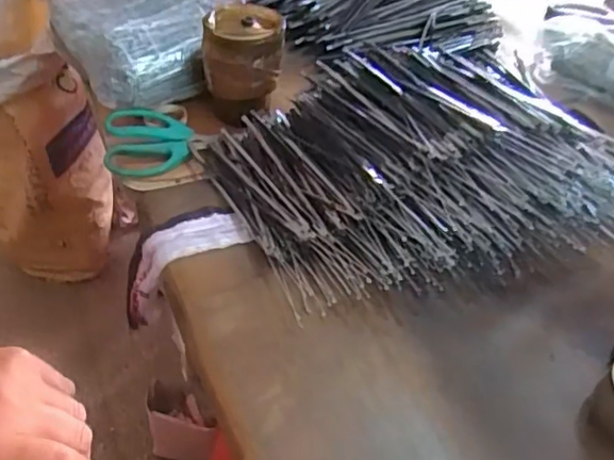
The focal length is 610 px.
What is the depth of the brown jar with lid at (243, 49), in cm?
66.4
